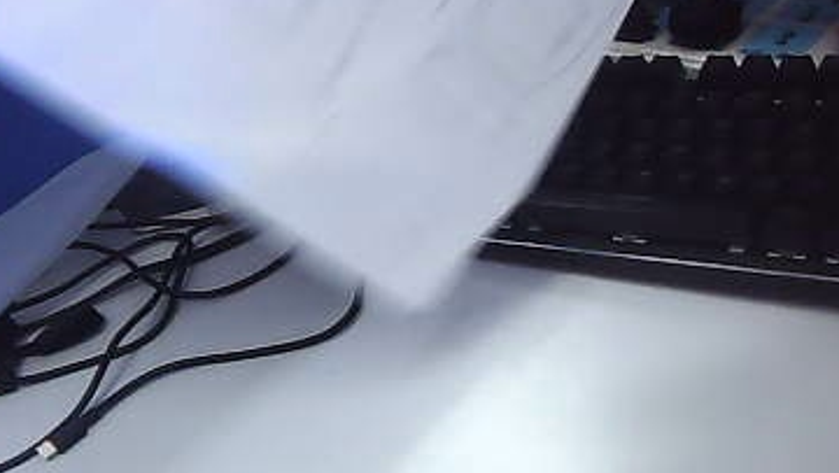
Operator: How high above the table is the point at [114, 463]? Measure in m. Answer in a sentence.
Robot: Its height is 0.000 m.
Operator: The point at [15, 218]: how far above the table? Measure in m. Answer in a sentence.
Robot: It's 0.038 m up.
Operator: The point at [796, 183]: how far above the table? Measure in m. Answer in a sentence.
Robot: Its height is 0.036 m.
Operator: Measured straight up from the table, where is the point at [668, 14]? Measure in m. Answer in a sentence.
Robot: It's 0.038 m up.
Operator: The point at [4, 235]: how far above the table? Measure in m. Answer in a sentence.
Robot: Its height is 0.036 m.
